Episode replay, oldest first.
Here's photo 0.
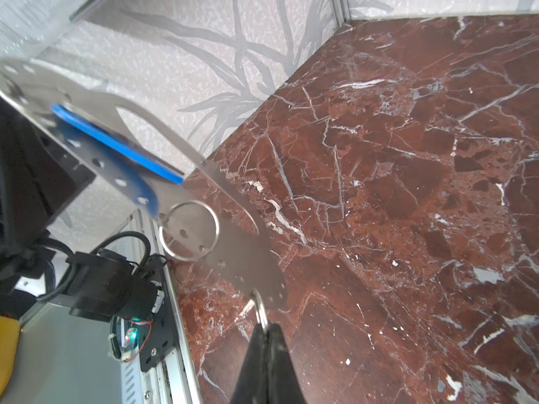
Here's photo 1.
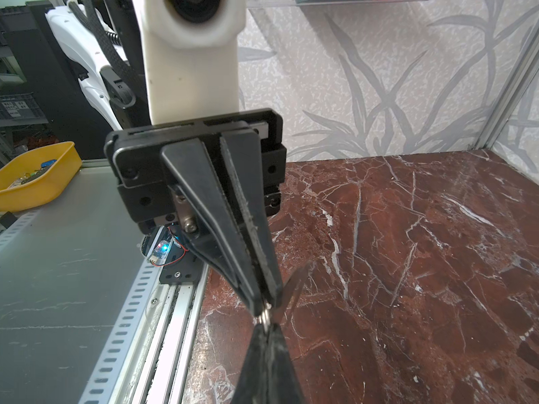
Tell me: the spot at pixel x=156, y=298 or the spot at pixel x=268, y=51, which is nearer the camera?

The spot at pixel x=156, y=298

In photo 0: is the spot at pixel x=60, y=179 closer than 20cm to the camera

Yes

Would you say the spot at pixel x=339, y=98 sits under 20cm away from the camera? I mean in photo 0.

No

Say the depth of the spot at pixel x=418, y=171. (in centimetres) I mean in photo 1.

About 57.6cm

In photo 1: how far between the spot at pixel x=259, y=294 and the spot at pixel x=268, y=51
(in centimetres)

About 58.9cm

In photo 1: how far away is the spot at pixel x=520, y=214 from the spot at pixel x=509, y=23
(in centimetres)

About 39.4cm

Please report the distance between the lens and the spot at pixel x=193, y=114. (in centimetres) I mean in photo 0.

About 60.0cm

